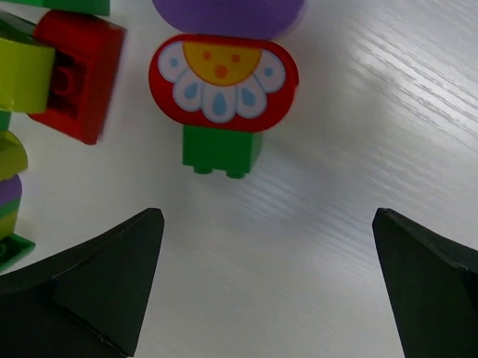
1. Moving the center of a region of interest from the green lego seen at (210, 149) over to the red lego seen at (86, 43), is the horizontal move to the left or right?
left
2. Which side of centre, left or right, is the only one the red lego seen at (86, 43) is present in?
left
